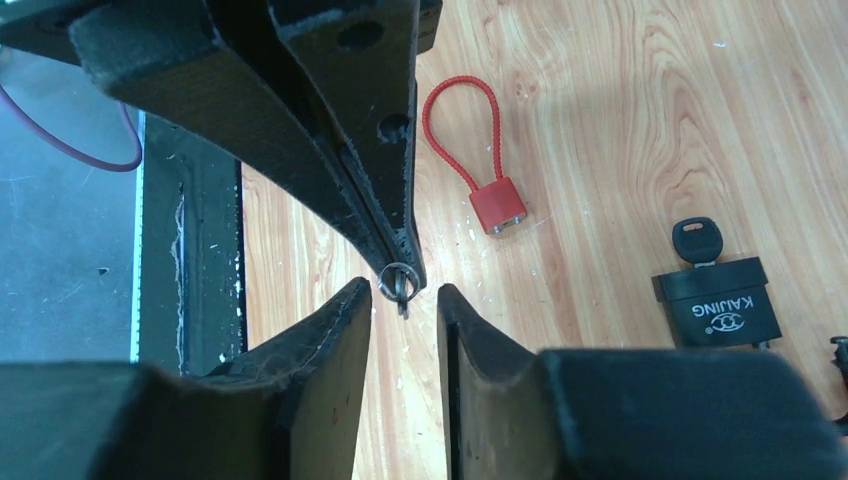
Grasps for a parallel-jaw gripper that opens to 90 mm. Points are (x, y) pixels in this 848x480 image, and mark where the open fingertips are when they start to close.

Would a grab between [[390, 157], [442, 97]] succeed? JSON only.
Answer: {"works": false, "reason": "slips"}

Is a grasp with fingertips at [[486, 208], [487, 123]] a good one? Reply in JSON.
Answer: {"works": false, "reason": "too_narrow"}

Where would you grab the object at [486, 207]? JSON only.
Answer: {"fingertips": [[445, 198], [529, 163]]}

